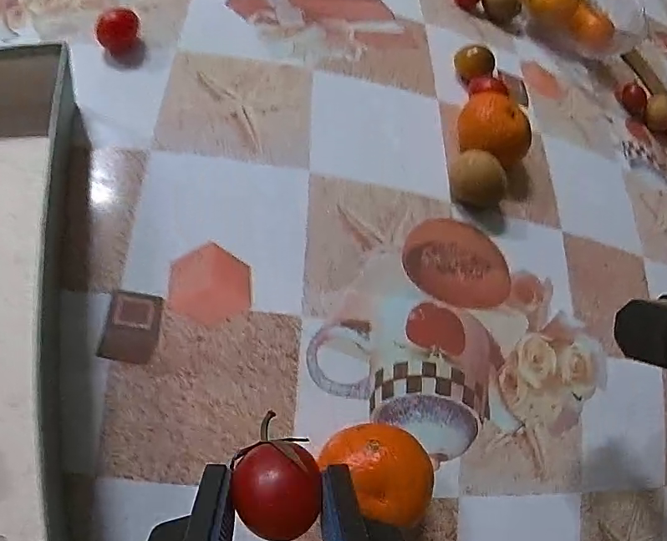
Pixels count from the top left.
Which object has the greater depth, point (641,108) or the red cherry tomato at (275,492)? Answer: point (641,108)
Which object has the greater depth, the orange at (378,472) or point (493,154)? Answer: point (493,154)
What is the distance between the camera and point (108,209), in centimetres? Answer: 18
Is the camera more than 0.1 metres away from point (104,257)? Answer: Yes.
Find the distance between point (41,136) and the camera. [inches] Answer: 7
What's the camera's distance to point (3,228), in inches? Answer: 6
